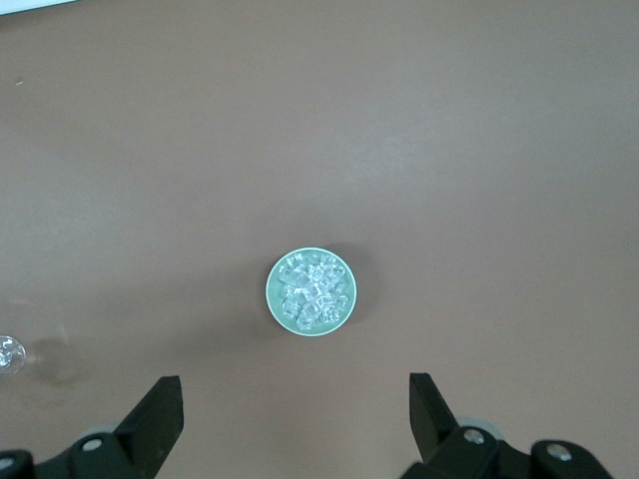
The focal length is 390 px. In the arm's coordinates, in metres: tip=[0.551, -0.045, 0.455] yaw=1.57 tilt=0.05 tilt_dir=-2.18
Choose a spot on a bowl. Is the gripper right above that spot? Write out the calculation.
Bowl: at (275, 274)
Where the gripper would land: (324, 257)
Offset right in the image ≈ -0.073 m
Offset up in the image ≈ -0.026 m
Image right, in the arm's axes = (cos(yaw), sin(yaw)) = (cos(1.57), sin(1.57)) = (0.001, 1.000)
Image up, in the arm's axes = (-sin(yaw), cos(yaw)) = (-1.000, 0.001)
Move = offset right * image right + offset up * image up = -0.073 * (0.001, 1.000) + (-0.026) * (-1.000, 0.001) = (0.026, -0.073) m
Target = tip + move = (0.551, -0.045) + (0.026, -0.073) = (0.577, -0.118) m
Length of the move = sqrt(0.026^2 + (-0.073)^2) = 0.077 m
Lined up (within 0.02 m)? 0.077 >= 0.02, so no
